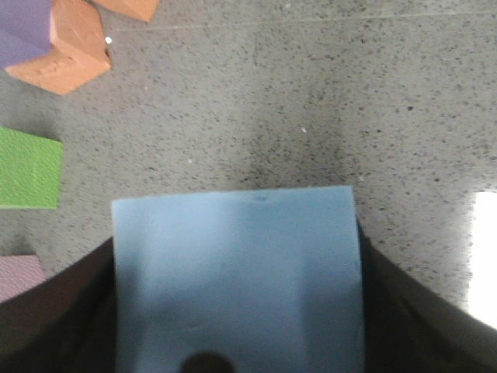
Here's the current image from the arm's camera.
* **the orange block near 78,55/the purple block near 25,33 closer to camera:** the purple block
